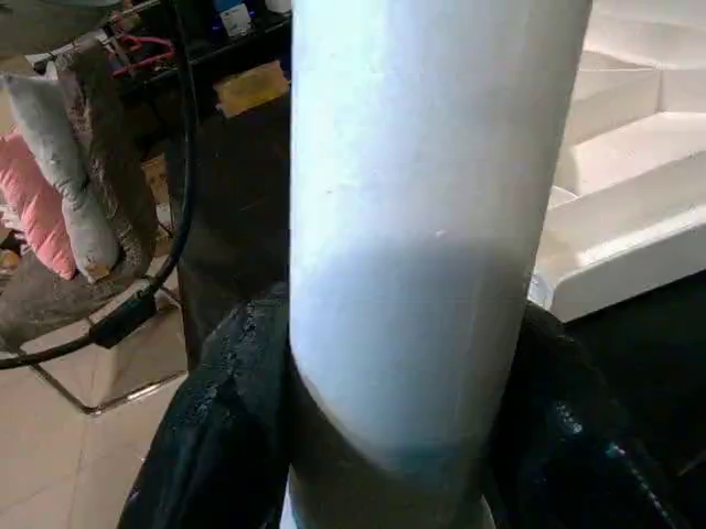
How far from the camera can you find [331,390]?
0.227 feet

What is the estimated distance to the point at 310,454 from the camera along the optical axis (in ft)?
0.252

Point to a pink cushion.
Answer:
(44, 219)

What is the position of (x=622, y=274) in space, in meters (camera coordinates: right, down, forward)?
(0.134, 0.003, 0.212)

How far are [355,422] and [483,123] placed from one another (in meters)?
0.048

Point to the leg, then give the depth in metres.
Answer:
[430, 165], 0.054 metres

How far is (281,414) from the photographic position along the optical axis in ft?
0.235

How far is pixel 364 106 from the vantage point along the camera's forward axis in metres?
0.054

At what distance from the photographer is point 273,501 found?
0.221 ft

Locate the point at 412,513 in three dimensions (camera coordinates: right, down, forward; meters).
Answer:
(0.011, 0.044, 0.077)

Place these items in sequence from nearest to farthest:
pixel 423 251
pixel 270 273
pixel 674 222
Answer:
1. pixel 423 251
2. pixel 674 222
3. pixel 270 273

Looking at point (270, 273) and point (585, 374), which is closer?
point (585, 374)

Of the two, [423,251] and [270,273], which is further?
[270,273]

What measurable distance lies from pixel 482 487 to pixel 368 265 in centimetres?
5.1

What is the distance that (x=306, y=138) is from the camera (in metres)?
0.061

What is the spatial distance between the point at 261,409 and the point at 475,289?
0.037 metres

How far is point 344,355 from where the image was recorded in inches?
2.60

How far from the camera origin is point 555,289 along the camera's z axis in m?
0.204
